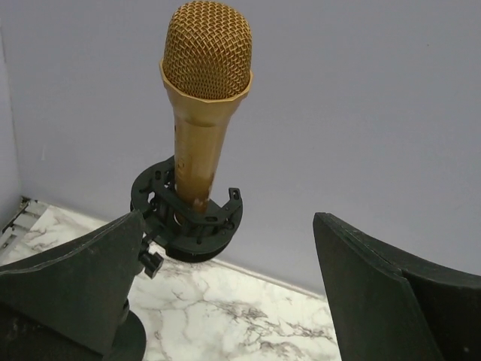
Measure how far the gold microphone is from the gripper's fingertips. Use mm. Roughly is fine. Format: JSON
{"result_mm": 76}
